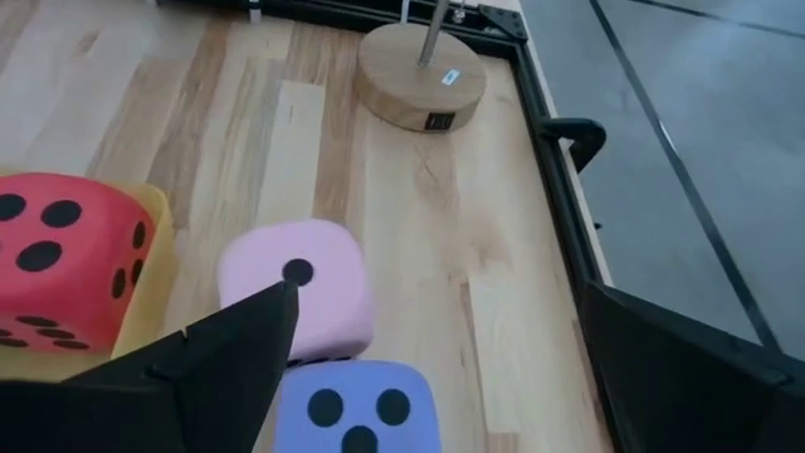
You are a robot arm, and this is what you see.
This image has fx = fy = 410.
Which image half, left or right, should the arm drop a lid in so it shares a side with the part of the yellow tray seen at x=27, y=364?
Left
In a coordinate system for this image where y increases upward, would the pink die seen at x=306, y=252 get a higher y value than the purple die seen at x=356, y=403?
Yes
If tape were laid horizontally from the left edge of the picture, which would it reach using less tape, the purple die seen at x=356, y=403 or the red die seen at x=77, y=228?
The red die
